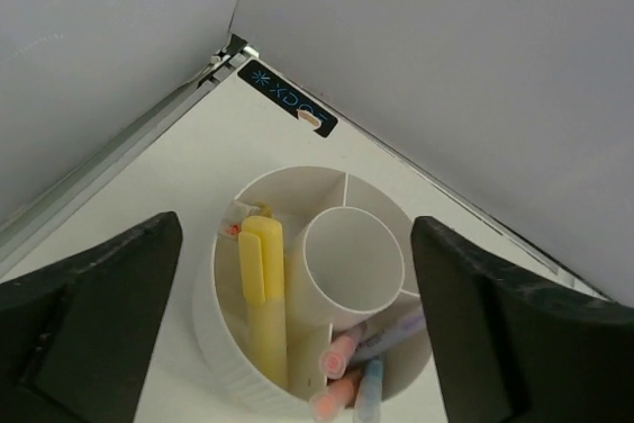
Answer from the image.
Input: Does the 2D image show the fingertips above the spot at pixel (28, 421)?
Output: Yes.
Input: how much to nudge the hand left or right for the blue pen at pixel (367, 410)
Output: Measured sideways from the fingers, the position of the blue pen at pixel (367, 410) is 1.3 inches to the right.
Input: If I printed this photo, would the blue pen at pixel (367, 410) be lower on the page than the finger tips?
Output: Yes.
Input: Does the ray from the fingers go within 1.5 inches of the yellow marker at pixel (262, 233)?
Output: No.
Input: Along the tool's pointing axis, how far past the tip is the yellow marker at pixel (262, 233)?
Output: Measured along the approach axis, the fingertips are short of the yellow marker at pixel (262, 233) by 1.5 inches.
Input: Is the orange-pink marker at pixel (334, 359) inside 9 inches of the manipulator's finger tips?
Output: Yes.
